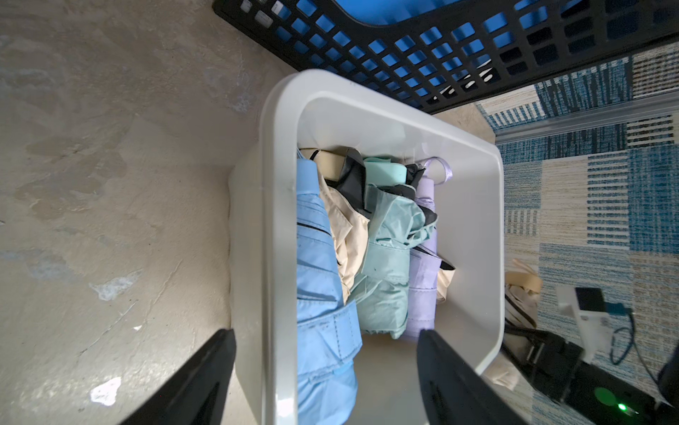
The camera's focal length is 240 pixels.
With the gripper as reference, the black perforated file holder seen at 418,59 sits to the right.
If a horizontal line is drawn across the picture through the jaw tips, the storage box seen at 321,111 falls above it.
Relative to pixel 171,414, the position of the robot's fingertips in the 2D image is higher.
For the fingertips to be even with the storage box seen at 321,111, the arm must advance 7.5 centimetres.
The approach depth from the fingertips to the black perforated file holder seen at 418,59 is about 20.8 centimetres.
